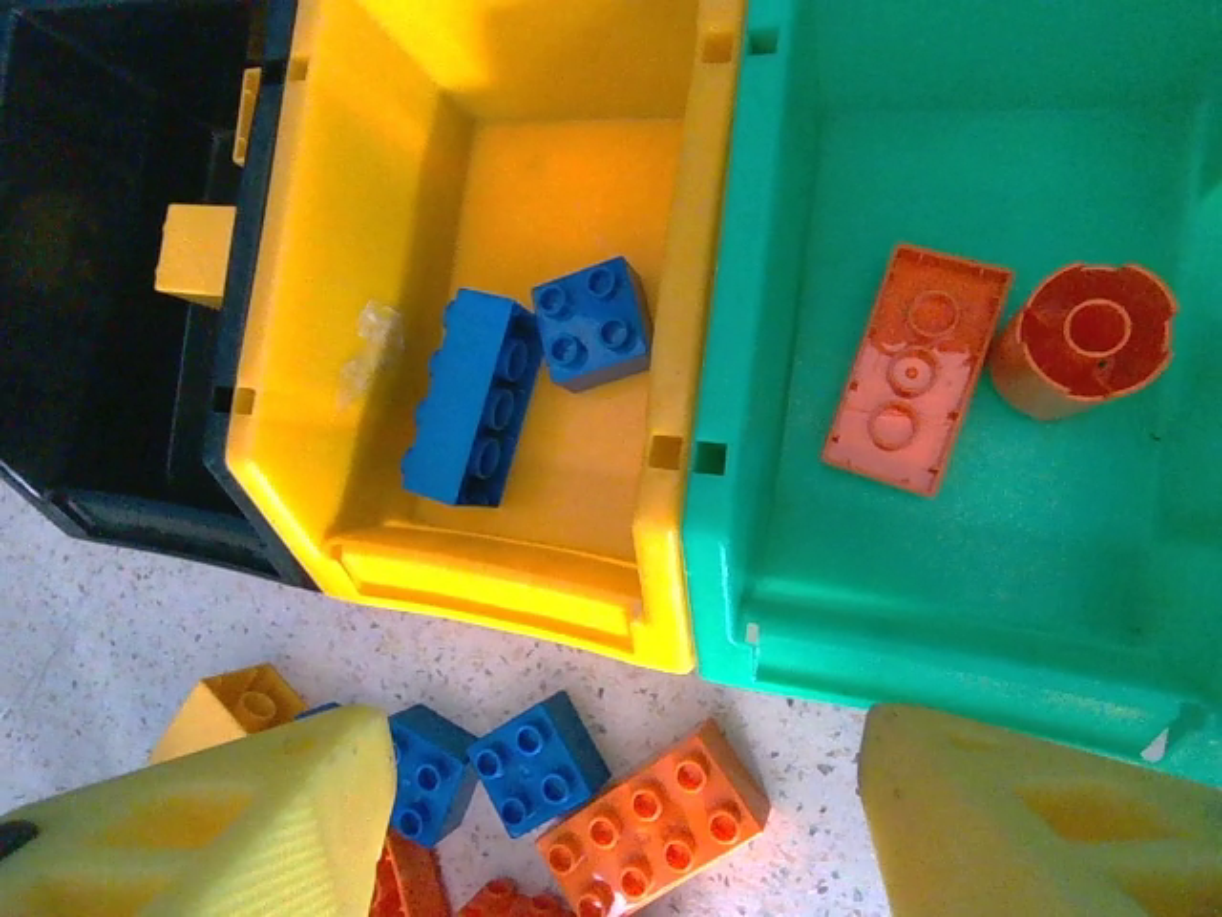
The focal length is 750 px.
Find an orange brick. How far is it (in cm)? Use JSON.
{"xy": [694, 803], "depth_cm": 21.2}
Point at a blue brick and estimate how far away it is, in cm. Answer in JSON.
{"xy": [485, 363], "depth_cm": 22.1}
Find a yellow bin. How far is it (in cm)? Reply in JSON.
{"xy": [485, 144], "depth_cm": 26.1}
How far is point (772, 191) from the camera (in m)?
0.154
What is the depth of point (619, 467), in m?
0.240
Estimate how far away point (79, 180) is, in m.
0.256
